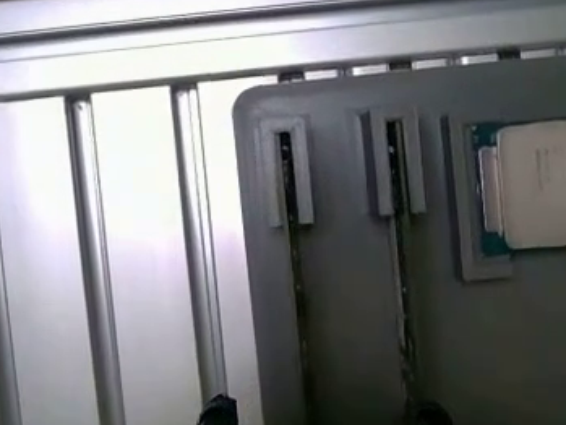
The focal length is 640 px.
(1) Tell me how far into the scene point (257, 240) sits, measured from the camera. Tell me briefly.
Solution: The camera is 23cm from point (257, 240).
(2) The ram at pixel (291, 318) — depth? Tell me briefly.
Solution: The camera is 23cm from the ram at pixel (291, 318).
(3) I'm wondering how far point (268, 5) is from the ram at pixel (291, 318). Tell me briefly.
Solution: Estimated: 11cm.
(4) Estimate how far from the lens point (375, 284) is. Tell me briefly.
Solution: About 23cm from the camera.
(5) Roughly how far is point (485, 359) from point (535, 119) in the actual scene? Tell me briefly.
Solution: About 9cm, straight-line.
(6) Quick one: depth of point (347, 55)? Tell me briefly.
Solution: The depth is 23cm.
